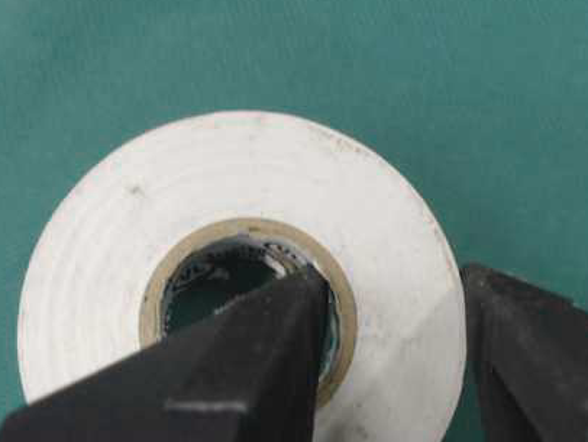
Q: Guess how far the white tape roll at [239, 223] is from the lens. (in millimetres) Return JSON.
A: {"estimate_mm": 146}
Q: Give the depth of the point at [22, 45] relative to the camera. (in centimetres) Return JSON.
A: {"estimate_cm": 18.5}
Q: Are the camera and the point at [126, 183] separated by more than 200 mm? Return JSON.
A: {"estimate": false}
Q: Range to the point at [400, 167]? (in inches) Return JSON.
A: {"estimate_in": 7.3}
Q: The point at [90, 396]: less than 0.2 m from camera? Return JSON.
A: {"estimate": true}
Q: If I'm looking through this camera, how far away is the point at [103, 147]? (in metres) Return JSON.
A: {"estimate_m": 0.181}
